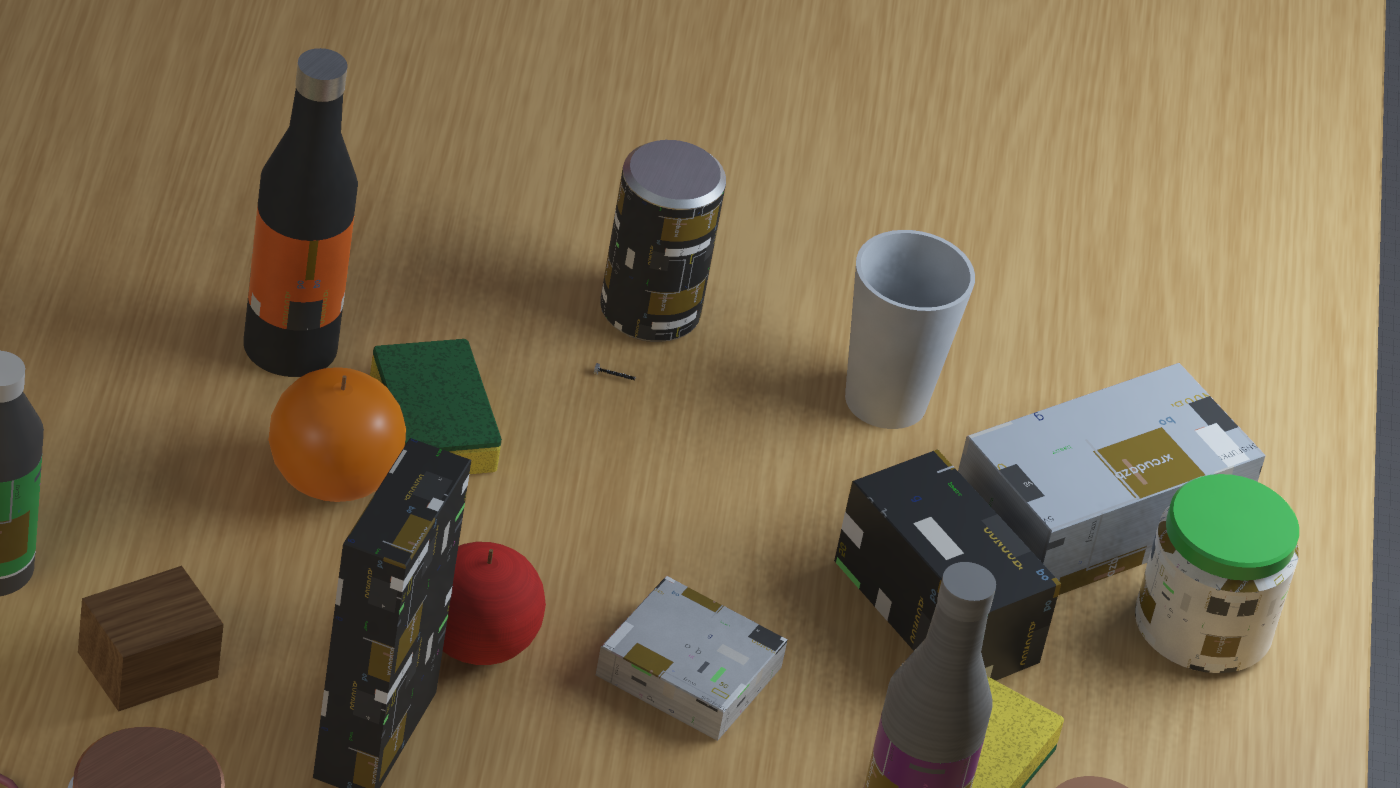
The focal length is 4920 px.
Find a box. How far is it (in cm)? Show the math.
Pixel: (1104, 470)
Edges: (1086, 395), (1147, 561)
Size in pixels = sqrt((1147 - 1086)^2 + (561 - 395)^2) = 177 px
Physical size ≈ 11.1 cm
Depth = focal length * physical size / size in pixels = 4920 * 11.1 / 177 = 308.5 cm
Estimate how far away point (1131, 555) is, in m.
3.067
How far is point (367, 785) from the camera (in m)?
2.840
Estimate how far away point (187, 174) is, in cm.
322.6
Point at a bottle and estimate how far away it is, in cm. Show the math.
Pixel: (303, 229)
Edges: (257, 207), (353, 217)
Size in pixels = sqrt((353 - 257)^2 + (217 - 207)^2) = 97 px
Physical size ≈ 5.9 cm
Depth = focal length * physical size / size in pixels = 4920 * 5.9 / 97 = 299.3 cm
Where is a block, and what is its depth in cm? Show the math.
Pixel: (150, 638)
Edges: (83, 660), (216, 615)
Size in pixels = sqrt((216 - 83)^2 + (660 - 615)^2) = 140 px
Physical size ≈ 8.5 cm
Depth = focal length * physical size / size in pixels = 4920 * 8.5 / 140 = 298.7 cm
